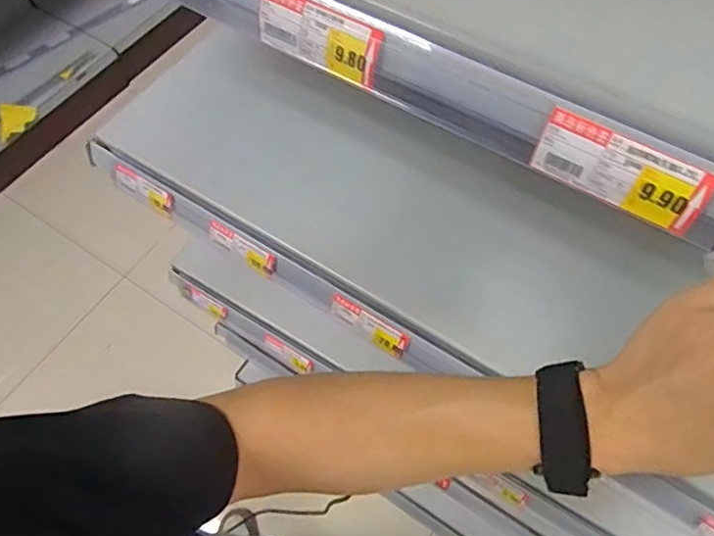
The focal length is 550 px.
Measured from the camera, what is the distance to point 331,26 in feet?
1.104

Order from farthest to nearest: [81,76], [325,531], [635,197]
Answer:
[81,76], [325,531], [635,197]

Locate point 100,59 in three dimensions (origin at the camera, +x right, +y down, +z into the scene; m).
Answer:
(-0.950, -0.778, 2.078)

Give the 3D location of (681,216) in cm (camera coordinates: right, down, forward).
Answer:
(17.1, -2.8, 28.3)

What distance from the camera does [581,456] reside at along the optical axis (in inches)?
12.00

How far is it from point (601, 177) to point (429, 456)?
0.191 meters

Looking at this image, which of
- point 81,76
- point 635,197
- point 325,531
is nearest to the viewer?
point 635,197

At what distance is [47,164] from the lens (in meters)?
2.154

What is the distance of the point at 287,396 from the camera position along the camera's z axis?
0.366 m

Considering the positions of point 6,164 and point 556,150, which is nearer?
point 556,150

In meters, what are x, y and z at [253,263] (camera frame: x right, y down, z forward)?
(-0.113, -0.006, 0.616)

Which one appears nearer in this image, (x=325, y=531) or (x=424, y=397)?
(x=424, y=397)

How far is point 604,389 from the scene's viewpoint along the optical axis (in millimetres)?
304

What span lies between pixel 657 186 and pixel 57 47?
248.1 cm

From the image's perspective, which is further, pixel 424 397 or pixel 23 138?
pixel 23 138

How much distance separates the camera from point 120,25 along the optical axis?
2229 millimetres

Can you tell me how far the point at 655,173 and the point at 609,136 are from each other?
0.099 ft

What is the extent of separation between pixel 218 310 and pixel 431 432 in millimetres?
661

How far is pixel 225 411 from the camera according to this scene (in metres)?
0.370

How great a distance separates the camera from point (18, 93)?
2.335 metres

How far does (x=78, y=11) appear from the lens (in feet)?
6.945

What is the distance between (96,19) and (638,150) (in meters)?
2.428

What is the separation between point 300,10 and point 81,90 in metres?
2.072
